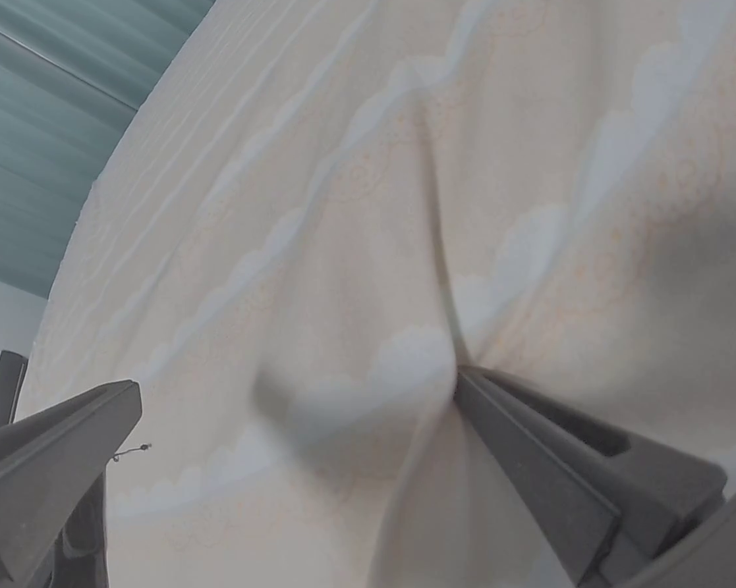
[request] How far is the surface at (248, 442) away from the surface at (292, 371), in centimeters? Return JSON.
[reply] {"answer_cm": 3.1}
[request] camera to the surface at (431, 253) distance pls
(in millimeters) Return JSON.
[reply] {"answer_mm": 91}
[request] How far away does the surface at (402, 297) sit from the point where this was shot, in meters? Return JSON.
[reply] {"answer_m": 0.093}
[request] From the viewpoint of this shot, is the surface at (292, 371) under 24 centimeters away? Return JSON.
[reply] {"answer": true}
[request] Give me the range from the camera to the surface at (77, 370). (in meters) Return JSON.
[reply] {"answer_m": 0.288}
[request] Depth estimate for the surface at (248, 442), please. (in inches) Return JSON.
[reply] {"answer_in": 4.4}
